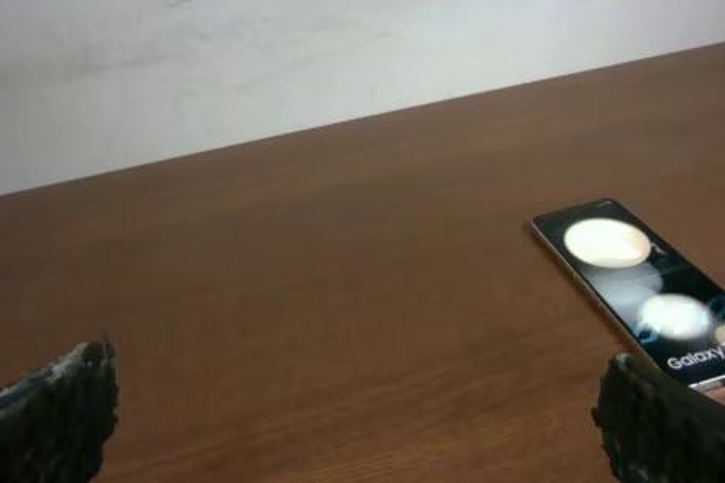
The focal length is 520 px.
**Sideways, where's the phone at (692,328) compared to the fingertips?**
185 millimetres to the right

**How much reach is still needed along the approach axis to get level with the phone?**
roughly 160 millimetres

